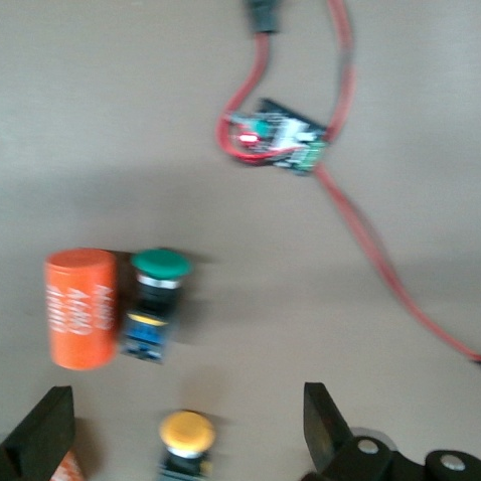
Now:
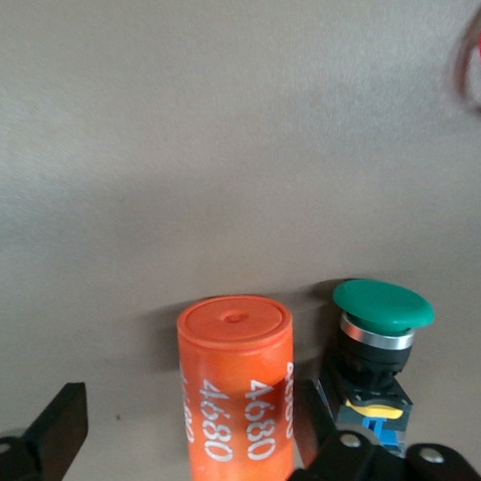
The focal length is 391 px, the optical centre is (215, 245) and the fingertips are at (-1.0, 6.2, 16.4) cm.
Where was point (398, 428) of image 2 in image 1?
[160, 333]
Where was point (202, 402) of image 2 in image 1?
[52, 298]
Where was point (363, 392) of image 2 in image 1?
[141, 310]
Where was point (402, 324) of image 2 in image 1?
[164, 274]
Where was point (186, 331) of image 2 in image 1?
[51, 261]
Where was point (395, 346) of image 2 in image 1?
[160, 285]
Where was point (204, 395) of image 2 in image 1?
[53, 294]
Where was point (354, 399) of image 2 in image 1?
[135, 312]
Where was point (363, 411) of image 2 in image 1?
[134, 317]
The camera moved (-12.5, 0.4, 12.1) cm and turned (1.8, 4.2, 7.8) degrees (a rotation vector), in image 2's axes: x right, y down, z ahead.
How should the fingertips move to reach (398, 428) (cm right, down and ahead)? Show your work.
Match in image 1: (160, 333)
Lens distortion: small
Corrected for the turn = (160, 333) rotated by (-1.8, -4.2, -7.8) degrees = (144, 356)
Disparity in x = 144 - 398 = -254 px
Pixels from centre = 144 - 215 = -71 px
Depth = (focal length × move right - pixels from centre × move ahead) / disparity = (391 × (-12.5) - (-71) × 12.1) / (-254) = (-4887.5 - (-859.1)) / (-254) = -4028.4 / (-254) = 15.9 cm
Right of the camera = (x - centre x) × depth / focal length = (398 - 215) × 15.9 / 391 = 7.4 cm
Down from the camera = (y - centre y) × depth / focal length = (428 - 245) × 15.9 / 391 = 7.4 cm
From the fingertips = (right, down, depth) - fingertips = (7.4, 7.4, 15.9) - (-1.0, 6.2, 16.4) = (8.4, 1.2, -0.5) cm
Is that point where the fingertips would close? no
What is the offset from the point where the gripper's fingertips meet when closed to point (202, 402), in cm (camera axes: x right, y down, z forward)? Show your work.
Match in image 1: (52, 298)
Lens distortion: small
Corrected for the turn = (52, 298) rotated by (-1.8, -4.2, -7.8) degrees = (26, 337)
Disparity in x = 26 - 202 = -176 px
Pixels from centre = 26 - 215 = -189 px
Depth = (focal length × move right - pixels from centre × move ahead) / disparity = (391 × (-12.5) - (-189) × 12.1) / (-176) = (-4887.5 - (-2286.9)) / (-176) = -2600.6 / (-176) = 14.8 cm
Right of the camera = (x - centre x) × depth / focal length = (202 - 215) × 14.8 / 391 = -0.5 cm
Down from the camera = (y - centre y) × depth / focal length = (402 - 245) × 14.8 / 391 = 5.9 cm
From the fingertips = (right, down, depth) - fingertips = (-0.5, 5.9, 14.8) - (-1.0, 6.2, 16.4) = (0.5, -0.3, -1.6) cm
Is that point where the fingertips would close? yes
